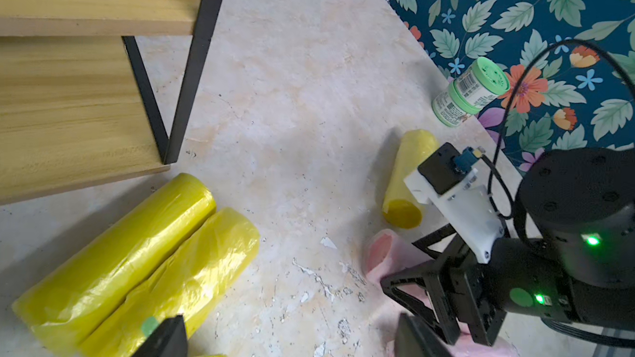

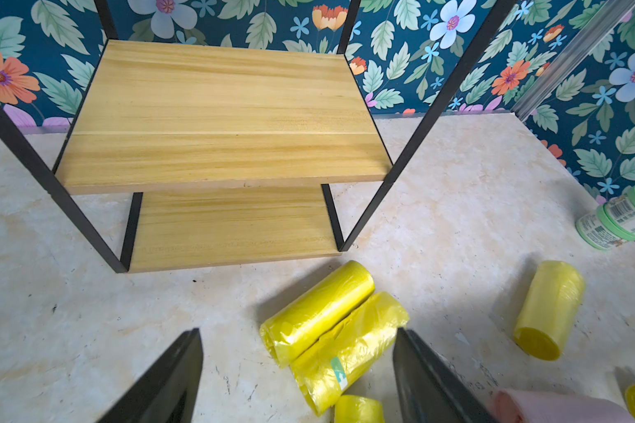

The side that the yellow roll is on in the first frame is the left.
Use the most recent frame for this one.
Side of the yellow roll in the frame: right.
